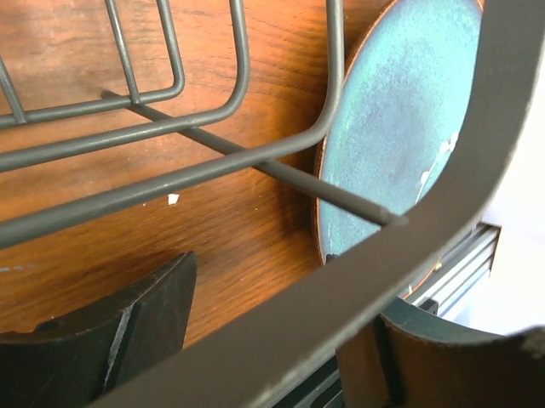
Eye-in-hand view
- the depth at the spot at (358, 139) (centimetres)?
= 20.1
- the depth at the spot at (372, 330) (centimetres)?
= 7.8
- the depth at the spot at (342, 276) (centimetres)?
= 6.3
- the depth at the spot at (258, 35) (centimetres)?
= 14.9
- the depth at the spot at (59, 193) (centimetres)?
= 11.5
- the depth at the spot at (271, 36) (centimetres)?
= 15.4
